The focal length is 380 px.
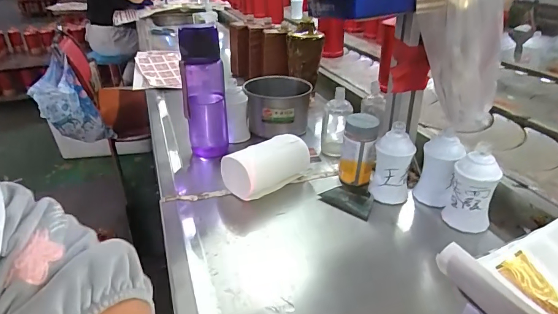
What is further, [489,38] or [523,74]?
[523,74]

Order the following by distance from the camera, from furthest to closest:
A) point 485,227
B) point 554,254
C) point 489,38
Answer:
point 485,227 > point 489,38 > point 554,254

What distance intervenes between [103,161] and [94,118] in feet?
2.90

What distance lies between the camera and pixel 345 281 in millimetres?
615

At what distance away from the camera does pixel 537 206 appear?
0.51m

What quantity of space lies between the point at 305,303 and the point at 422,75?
40.5 centimetres

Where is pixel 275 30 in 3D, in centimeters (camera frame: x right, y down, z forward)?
(-0.9, -33.2, 99.7)

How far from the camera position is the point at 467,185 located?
1.620 feet

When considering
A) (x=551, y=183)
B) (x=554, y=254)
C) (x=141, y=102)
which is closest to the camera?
(x=554, y=254)

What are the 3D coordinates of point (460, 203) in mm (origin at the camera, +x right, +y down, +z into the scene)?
(245, 62, 508)

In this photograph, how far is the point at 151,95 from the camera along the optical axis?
101.4 centimetres

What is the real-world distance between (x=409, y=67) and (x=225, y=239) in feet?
1.16

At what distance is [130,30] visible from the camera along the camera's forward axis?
216.7 centimetres

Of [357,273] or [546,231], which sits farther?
[357,273]

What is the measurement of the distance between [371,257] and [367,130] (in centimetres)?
20.1

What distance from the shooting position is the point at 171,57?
1130 mm

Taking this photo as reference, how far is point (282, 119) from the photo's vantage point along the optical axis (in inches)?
29.11

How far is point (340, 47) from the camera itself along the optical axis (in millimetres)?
1171

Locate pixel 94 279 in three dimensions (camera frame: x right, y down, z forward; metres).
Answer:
(-0.115, 0.077, 0.236)

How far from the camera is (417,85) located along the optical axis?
571mm

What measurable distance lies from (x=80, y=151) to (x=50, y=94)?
3.397ft

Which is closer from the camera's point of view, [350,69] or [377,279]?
[377,279]

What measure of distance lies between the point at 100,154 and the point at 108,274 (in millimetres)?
2028
